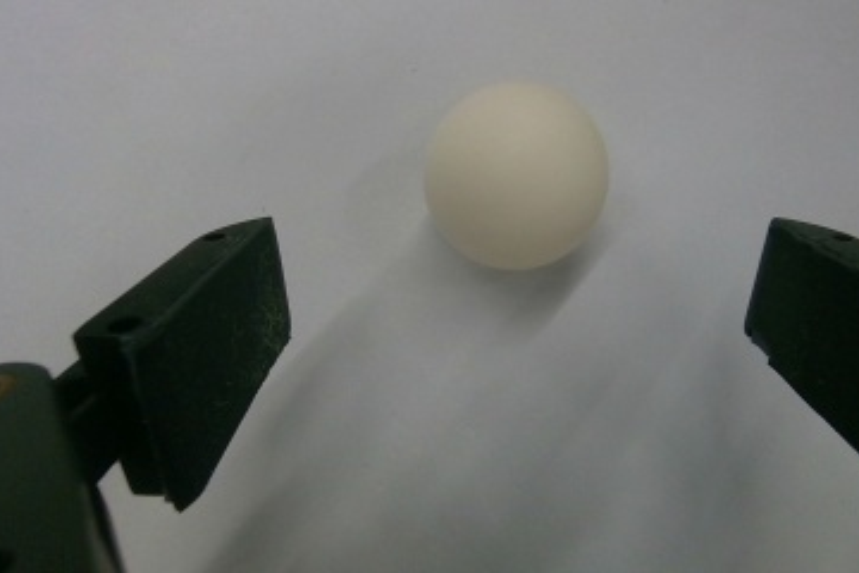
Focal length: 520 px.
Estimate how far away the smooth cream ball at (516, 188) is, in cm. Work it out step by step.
Actual span: about 3.6 cm
Edges: (516, 84), (516, 268)
Apparent span = 268 - 84 = 184 px
Depth = focal length * actual span / apparent span = 520 * 3.6 / 184 = 10.2 cm
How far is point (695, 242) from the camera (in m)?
0.13
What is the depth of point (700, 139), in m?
0.14
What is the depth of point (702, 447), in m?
0.11
